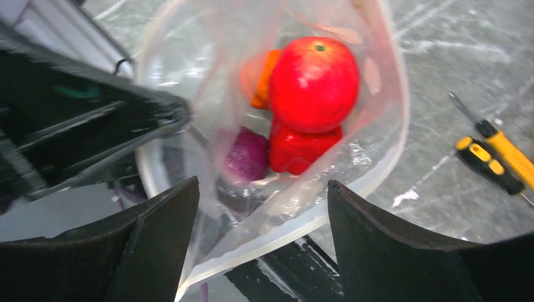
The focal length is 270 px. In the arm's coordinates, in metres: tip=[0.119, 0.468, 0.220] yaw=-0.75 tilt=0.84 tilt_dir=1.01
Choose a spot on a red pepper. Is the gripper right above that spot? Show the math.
Red pepper: at (298, 151)
Going straight down, the gripper lands at: (294, 161)
Error right in the image ≈ 0.005 m
Error up in the image ≈ 0.010 m
Image right, in the arm's axes = (cos(yaw), sin(yaw)) = (cos(-0.75), sin(-0.75)) = (0.732, -0.682)
Image up, in the arm's axes = (-sin(yaw), cos(yaw)) = (0.682, 0.732)
Move = error right × image right + error up × image up = 0.005 × (0.732, -0.682) + 0.010 × (0.682, 0.732) = (0.010, 0.004) m
New position = tip + move = (0.119, 0.468) + (0.010, 0.004) = (0.129, 0.472) m
Length of the move = √(0.010² + 0.004²) = 0.011 m
Lined up (within 0.02 m)? 0.011 < 0.02, so yes
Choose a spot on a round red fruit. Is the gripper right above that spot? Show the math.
Round red fruit: at (314, 82)
Going straight down, the gripper lands at: (294, 161)
Error right in the image ≈ 0.024 m
Error up in the image ≈ 0.069 m
Image right, in the arm's axes = (cos(yaw), sin(yaw)) = (cos(-0.75), sin(-0.75)) = (0.732, -0.682)
Image up, in the arm's axes = (-sin(yaw), cos(yaw)) = (0.682, 0.732)
Move = error right × image right + error up × image up = 0.024 × (0.732, -0.682) + 0.069 × (0.682, 0.732) = (0.065, 0.034) m
New position = tip + move = (0.119, 0.468) + (0.065, 0.034) = (0.184, 0.502) m
Length of the move = √(0.065² + 0.034²) = 0.073 m
Lined up (within 0.02 m)? 0.073 ≥ 0.02, so no
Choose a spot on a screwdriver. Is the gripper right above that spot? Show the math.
Screwdriver: at (497, 148)
Going straight down, the gripper lands at: (294, 161)
Error right in the image ≈ 0.216 m
Error up in the image ≈ 0.012 m
Image right, in the arm's axes = (cos(yaw), sin(yaw)) = (cos(-0.75), sin(-0.75)) = (0.732, -0.682)
Image up, in the arm's axes = (-sin(yaw), cos(yaw)) = (0.682, 0.732)
Move = error right × image right + error up × image up = 0.216 × (0.732, -0.682) + 0.012 × (0.682, 0.732) = (0.166, -0.139) m
New position = tip + move = (0.119, 0.468) + (0.166, -0.139) = (0.285, 0.329) m
Length of the move = √(0.166² + (-0.139)²) = 0.217 m
Lined up (within 0.02 m)? 0.217 ≥ 0.02, so no
